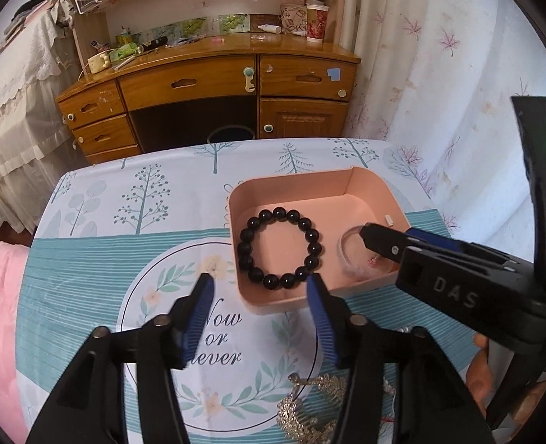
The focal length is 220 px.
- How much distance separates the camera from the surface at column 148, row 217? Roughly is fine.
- Looks like 245mm.
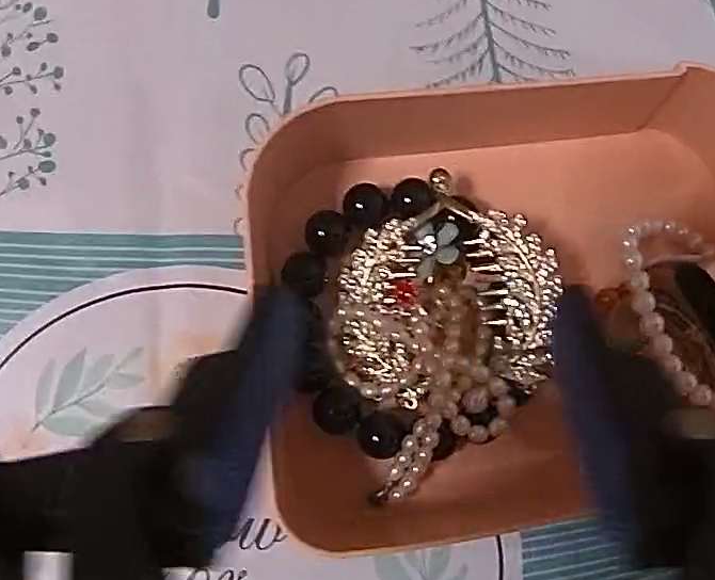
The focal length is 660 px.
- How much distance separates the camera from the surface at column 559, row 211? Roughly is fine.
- Looks like 226mm.
